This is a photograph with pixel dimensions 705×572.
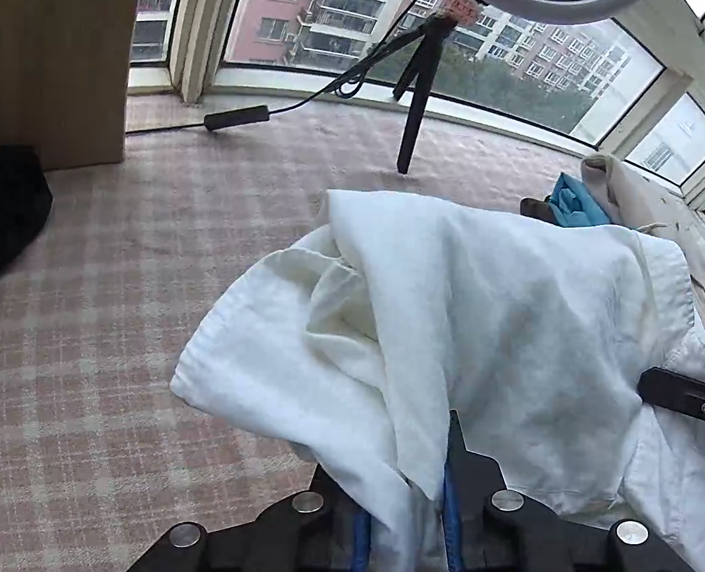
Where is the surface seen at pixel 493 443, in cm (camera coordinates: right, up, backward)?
(4.6, -5.2, -12.3)

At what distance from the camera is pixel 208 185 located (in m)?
0.351

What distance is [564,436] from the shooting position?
0.413 feet

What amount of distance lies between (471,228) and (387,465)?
7.7 centimetres

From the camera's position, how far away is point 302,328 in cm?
10.7

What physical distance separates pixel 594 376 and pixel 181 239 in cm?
29.8

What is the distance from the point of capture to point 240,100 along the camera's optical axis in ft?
1.463

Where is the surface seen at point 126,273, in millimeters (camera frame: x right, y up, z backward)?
(-172, 12, -275)

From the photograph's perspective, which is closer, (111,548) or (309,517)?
(309,517)

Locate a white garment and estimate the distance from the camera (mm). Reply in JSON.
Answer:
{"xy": [501, 344], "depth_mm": 119}

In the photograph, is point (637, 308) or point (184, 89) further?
point (184, 89)

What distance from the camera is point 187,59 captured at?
38.4cm

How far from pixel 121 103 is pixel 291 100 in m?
0.232

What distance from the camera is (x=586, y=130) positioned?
0.754 metres

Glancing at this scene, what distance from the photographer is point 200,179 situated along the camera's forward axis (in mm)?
352

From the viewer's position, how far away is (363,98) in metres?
0.525

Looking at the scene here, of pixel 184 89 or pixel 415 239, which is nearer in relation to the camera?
pixel 415 239

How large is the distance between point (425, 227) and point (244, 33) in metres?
0.466
